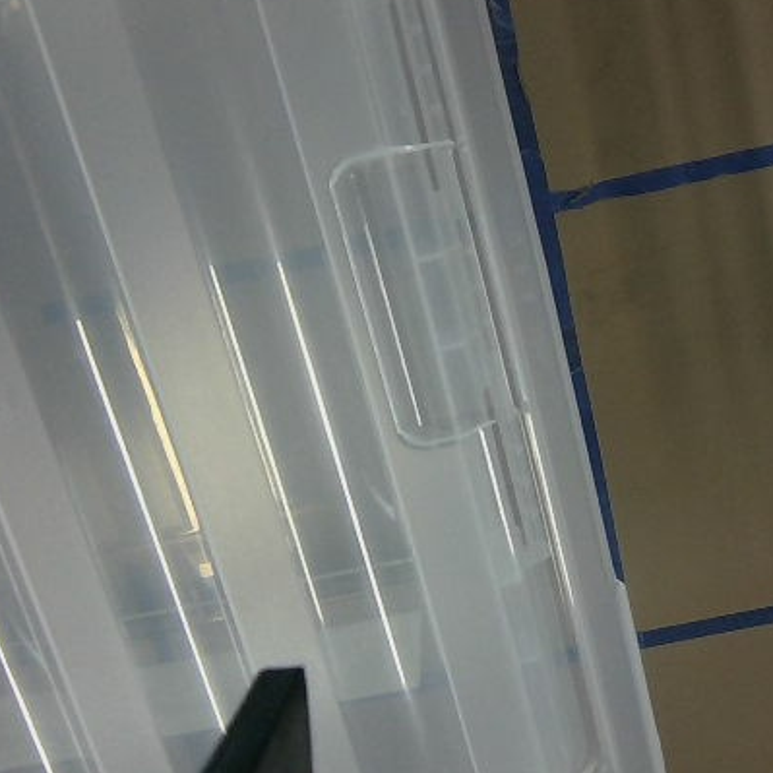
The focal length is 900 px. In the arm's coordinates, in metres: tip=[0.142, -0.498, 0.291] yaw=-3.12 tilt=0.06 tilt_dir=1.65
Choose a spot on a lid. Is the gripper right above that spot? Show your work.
Lid: pixel (231, 417)
Where the gripper would land: (549, 497)
Offset right in the image ≈ -0.120 m
Offset up in the image ≈ 0.006 m
Image right, in the arm's axes = (cos(yaw), sin(yaw)) = (cos(-3.12), sin(-3.12)) = (-1.000, -0.022)
Image up, in the arm's axes = (-sin(yaw), cos(yaw)) = (0.022, -1.000)
Move = offset right × image right + offset up × image up = -0.120 × (-1.000, -0.022) + 0.006 × (0.022, -1.000) = (0.120, -0.003) m
Target = tip + move = (0.142, -0.498) + (0.120, -0.003) = (0.262, -0.501) m
Distance to move = √(0.120² + (-0.003)²) = 0.120 m
Lined up (within 0.02 m)? 0.120 ≥ 0.02, so no
